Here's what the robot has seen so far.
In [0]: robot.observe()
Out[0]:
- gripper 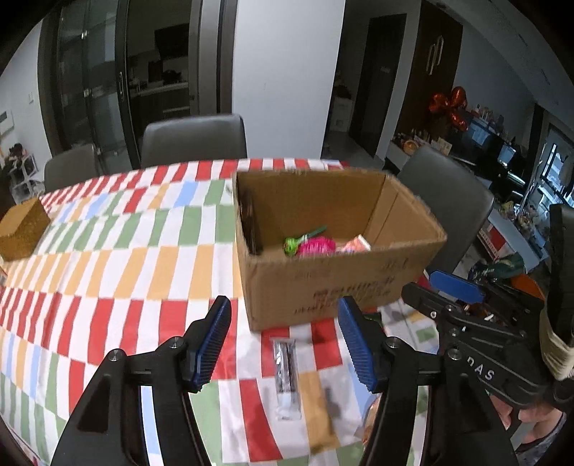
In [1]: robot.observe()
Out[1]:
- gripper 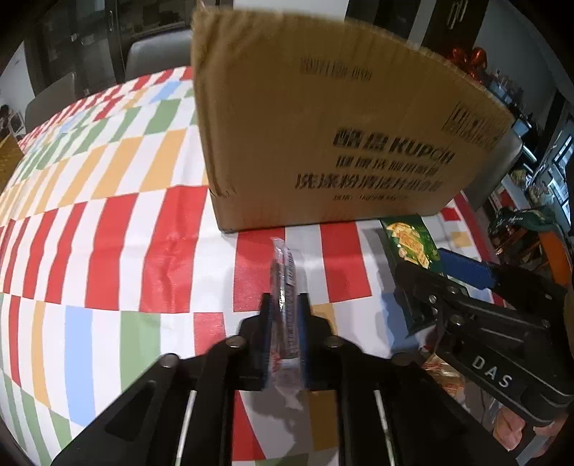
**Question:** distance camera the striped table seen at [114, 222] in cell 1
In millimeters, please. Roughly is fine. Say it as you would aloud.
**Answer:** One hundred sixty-one millimetres

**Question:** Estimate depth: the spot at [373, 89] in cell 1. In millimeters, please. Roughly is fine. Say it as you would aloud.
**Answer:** Seventy-six millimetres

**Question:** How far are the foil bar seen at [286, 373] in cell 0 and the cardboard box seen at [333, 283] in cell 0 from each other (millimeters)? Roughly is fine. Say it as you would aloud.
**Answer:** One hundred twenty millimetres

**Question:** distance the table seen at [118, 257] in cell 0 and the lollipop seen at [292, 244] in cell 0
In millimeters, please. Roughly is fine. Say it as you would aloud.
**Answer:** Three hundred twenty millimetres

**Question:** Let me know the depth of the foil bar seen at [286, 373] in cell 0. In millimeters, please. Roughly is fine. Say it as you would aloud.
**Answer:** Two hundred twenty-three millimetres

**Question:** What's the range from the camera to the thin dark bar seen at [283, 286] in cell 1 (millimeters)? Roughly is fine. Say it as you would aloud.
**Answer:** One hundred twenty-eight millimetres

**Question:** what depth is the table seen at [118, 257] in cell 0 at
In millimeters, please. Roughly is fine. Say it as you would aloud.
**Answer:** Three hundred twenty-three millimetres

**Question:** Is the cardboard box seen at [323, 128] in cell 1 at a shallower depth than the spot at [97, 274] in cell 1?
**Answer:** Yes

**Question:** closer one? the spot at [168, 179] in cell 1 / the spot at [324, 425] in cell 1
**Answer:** The spot at [324, 425] in cell 1

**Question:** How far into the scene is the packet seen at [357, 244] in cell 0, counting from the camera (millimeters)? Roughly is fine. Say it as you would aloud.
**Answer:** Three hundred fifty-four millimetres

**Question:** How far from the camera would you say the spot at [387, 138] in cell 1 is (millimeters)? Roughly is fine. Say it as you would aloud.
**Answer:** One hundred five millimetres

